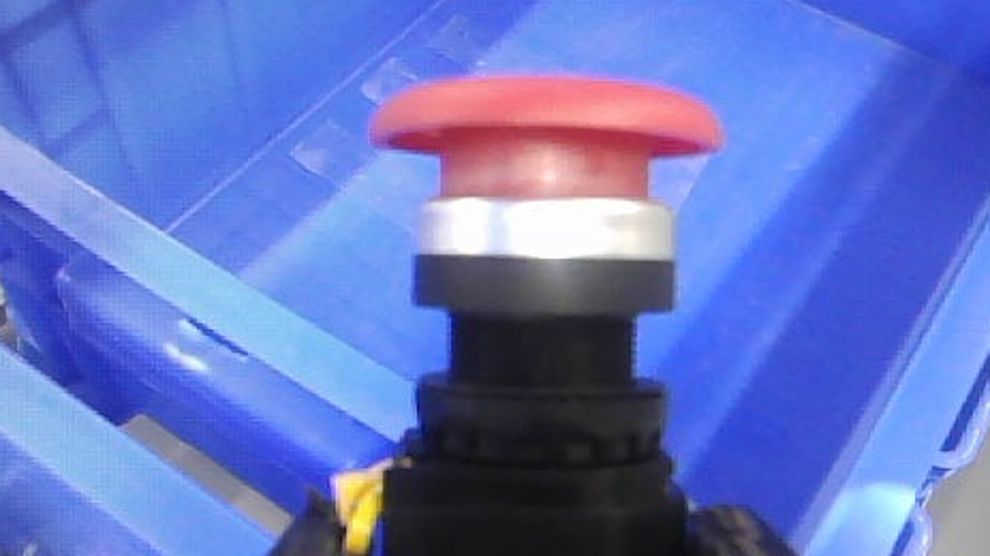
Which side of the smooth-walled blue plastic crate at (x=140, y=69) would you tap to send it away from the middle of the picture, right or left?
Right
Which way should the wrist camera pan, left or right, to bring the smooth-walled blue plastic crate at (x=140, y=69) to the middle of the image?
Left
